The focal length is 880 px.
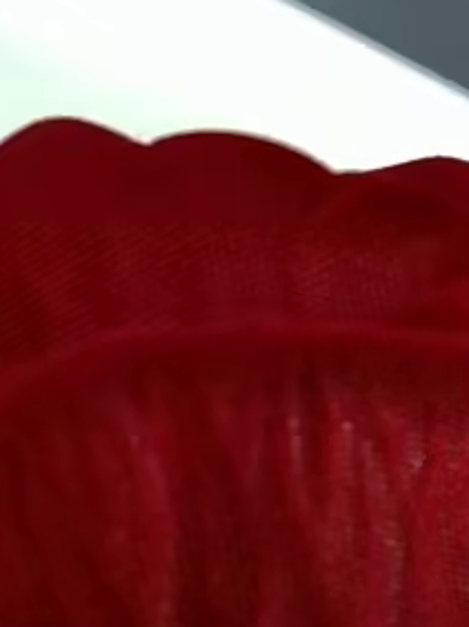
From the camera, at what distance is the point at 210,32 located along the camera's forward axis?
37.5 centimetres

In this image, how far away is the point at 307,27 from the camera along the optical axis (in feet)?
1.33

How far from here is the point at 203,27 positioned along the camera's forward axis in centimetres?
37.4

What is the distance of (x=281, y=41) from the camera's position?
39.6 cm

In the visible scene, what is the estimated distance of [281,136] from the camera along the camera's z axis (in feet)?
1.26

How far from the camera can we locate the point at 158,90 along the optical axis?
35.6 cm

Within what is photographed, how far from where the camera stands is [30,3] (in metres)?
0.33

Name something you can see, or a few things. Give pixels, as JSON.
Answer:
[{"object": "red flower", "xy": [201, 588]}]

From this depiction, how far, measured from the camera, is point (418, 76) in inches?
17.27
